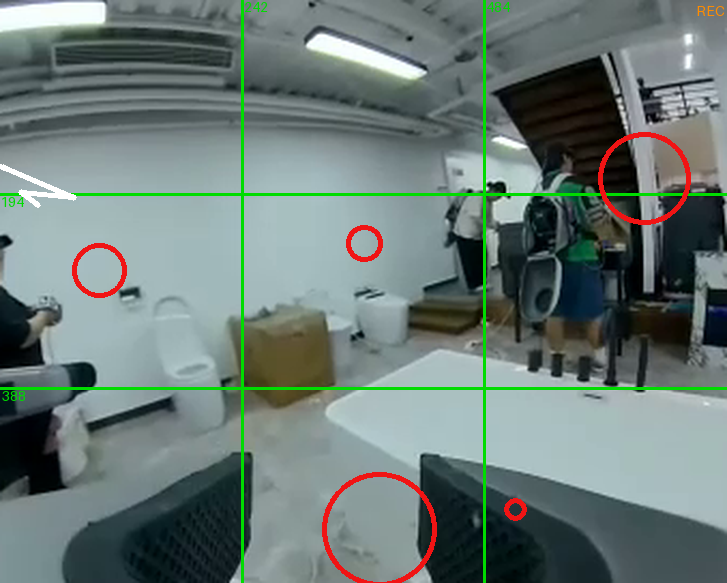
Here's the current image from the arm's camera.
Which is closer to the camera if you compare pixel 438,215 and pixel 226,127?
Pixel 226,127
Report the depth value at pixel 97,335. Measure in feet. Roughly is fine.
7 ft
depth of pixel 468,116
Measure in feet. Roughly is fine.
13 ft
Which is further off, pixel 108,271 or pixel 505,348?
Pixel 505,348
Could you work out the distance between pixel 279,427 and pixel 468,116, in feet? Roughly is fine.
14 ft
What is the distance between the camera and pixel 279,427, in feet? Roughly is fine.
7 ft
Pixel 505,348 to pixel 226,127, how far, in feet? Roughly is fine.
11 ft
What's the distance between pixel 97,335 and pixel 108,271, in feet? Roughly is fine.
2 ft
